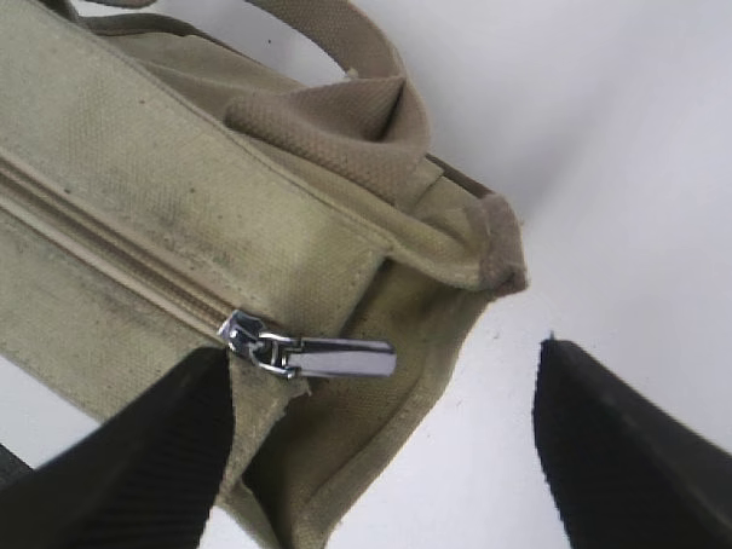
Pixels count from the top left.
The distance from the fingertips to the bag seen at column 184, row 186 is 0.073 meters.
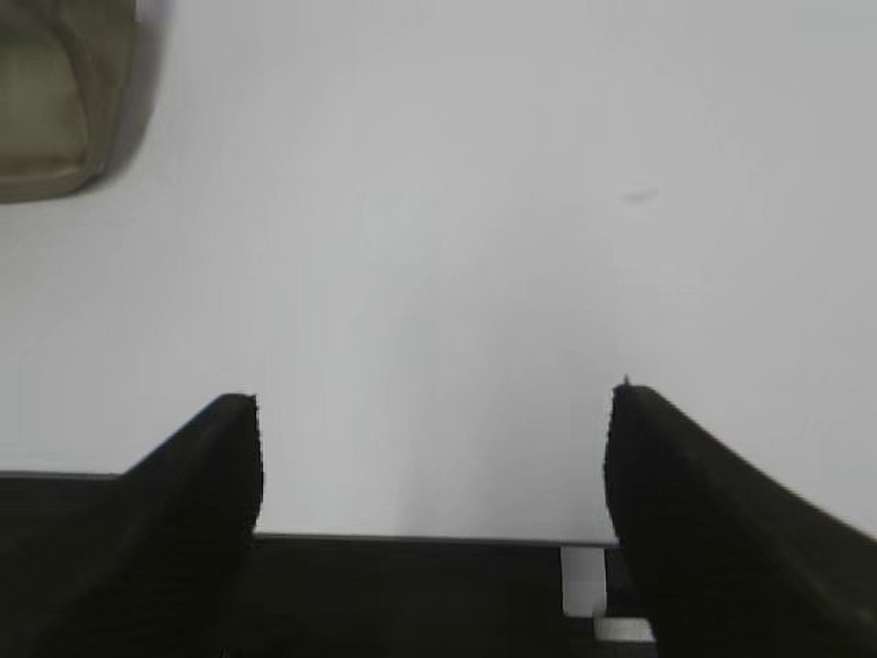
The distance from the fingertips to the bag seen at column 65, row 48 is 0.328 meters.
